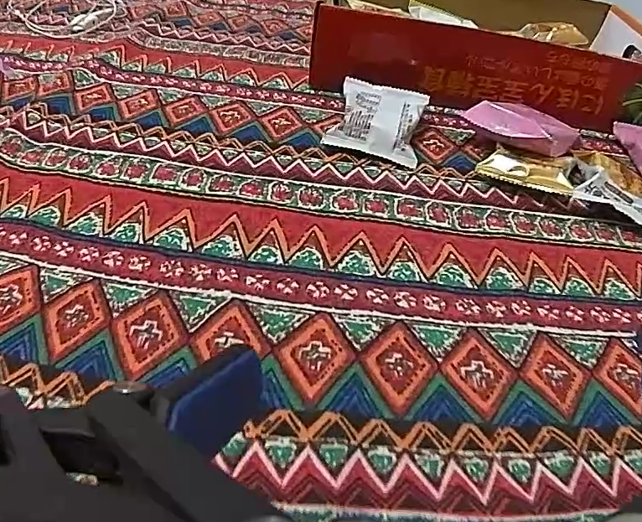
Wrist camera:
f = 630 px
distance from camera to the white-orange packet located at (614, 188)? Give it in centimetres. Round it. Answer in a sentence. In this image, the depth of the white-orange packet located at (614, 188) is roughly 37cm.
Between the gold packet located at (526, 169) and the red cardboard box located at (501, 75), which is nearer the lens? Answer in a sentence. From the camera's viewpoint, the closer of the red cardboard box located at (501, 75) and the gold packet located at (526, 169) is the gold packet.
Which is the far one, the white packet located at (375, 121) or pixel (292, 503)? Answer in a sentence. As for the white packet located at (375, 121) and pixel (292, 503), the farther away is the white packet located at (375, 121).
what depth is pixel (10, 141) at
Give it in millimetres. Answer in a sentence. The distance from the camera to pixel (10, 141) is 364mm.
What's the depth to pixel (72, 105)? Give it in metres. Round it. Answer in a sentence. Relative to the camera, pixel (72, 105) sits at a depth of 0.41m.
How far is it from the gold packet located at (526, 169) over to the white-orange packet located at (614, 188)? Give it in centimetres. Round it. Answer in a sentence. The vector from the gold packet located at (526, 169) to the white-orange packet located at (614, 188) has a length of 6cm.
